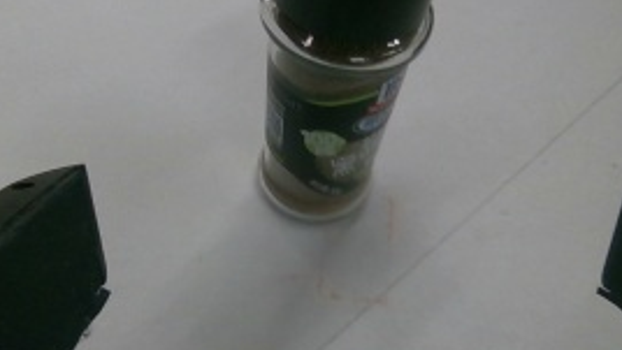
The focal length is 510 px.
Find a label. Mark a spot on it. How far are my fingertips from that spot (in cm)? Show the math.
Where the fingertips would meet: at (345, 210), depth ≈ 10.8 cm
Label: at (323, 133), depth ≈ 13.9 cm
Ahead = object depth - fingertip depth = 13.9 - 10.8 = 3.1 cm
Right of the fingertips ≈ -0.4 cm
Down from the fingertips ≈ -2.3 cm
Total distance = √(ahead² + right² + down²) = √(3.1² + (-0.4)² + (-2.3)²) = 3.9 cm
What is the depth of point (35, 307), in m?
0.068
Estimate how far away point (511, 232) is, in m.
0.188
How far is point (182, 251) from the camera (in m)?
0.169
